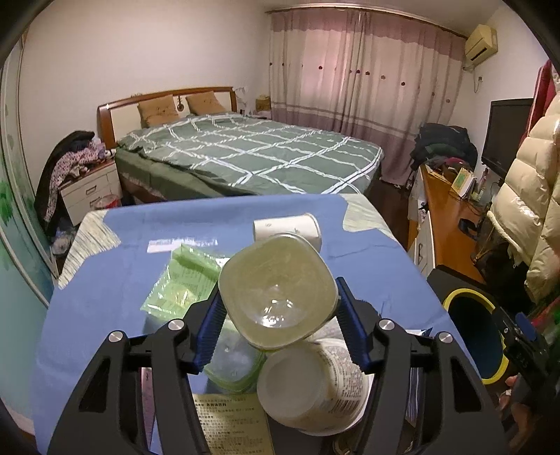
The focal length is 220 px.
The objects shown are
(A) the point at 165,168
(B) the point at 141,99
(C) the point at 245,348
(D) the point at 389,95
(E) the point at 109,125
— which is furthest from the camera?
(D) the point at 389,95

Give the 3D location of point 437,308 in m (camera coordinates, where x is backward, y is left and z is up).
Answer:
(-0.250, -0.249, -0.121)

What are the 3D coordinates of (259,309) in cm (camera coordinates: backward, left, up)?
(-8.9, 0.8, -3.5)

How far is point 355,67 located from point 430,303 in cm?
314.5

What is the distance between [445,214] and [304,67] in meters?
2.897

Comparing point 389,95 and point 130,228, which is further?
point 389,95

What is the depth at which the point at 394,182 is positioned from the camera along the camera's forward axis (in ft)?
8.639

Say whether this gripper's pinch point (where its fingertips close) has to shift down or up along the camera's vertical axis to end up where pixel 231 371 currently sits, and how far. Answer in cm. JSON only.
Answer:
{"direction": "down", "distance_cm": 6.8}

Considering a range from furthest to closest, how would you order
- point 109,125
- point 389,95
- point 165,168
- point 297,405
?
1. point 389,95
2. point 109,125
3. point 165,168
4. point 297,405

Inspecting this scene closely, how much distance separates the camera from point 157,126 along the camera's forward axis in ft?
5.494

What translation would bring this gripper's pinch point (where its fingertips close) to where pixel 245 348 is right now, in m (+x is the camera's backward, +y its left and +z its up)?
(-0.011, 0.023, -0.053)

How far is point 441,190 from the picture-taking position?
47.60 inches

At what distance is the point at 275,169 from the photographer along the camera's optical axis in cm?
109.7

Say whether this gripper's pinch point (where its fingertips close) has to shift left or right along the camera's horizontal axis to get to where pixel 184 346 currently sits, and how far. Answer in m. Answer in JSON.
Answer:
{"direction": "left", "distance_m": 0.034}

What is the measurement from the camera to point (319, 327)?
0.279 ft

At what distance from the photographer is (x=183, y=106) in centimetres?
206.1

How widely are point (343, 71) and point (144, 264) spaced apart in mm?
3238

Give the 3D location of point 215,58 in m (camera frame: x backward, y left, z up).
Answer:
(-2.113, 0.836, 2.306)

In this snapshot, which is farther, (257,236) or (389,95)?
(389,95)

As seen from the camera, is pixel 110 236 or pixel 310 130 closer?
pixel 110 236

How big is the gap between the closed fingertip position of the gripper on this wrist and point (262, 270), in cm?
3.8

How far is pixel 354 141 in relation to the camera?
1920mm

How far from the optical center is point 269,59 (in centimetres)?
268.8

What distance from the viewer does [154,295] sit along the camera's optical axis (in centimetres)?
22.5

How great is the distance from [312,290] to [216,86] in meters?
3.129

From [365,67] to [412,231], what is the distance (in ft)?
7.689

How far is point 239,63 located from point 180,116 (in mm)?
1363
